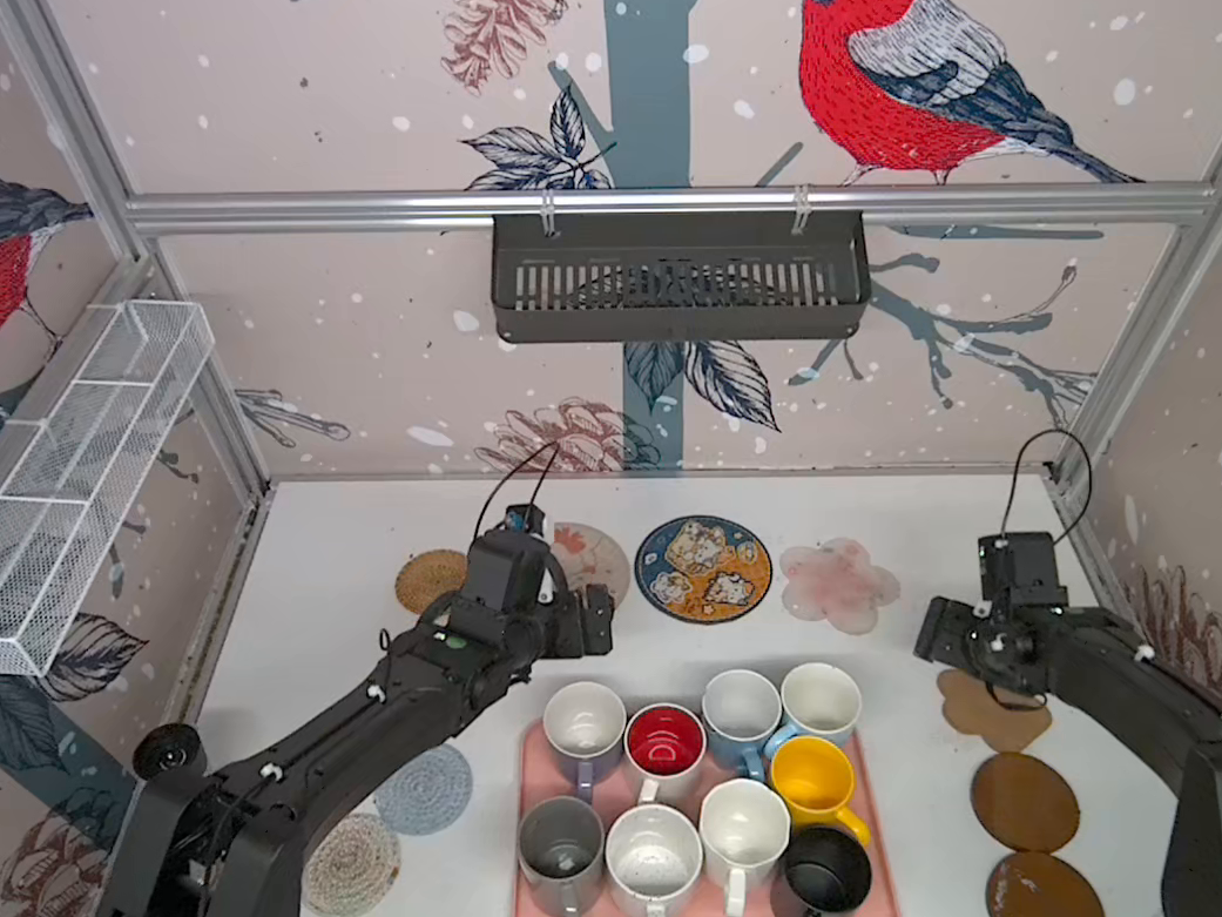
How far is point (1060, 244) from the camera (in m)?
0.999
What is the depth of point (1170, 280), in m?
1.008
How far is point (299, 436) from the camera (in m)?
1.229
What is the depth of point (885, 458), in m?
1.267
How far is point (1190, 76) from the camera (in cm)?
86.1
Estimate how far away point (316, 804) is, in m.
0.485
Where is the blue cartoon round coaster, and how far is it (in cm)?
(709, 567), 113.0 cm
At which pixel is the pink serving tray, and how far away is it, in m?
(787, 861), 0.781 m
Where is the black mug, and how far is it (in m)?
(824, 874), 0.857 m
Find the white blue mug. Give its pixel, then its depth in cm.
(821, 700), 92.6 cm
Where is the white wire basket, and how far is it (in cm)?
(62, 472), 81.0 cm
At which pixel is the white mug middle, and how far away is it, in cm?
(747, 822), 80.9 cm
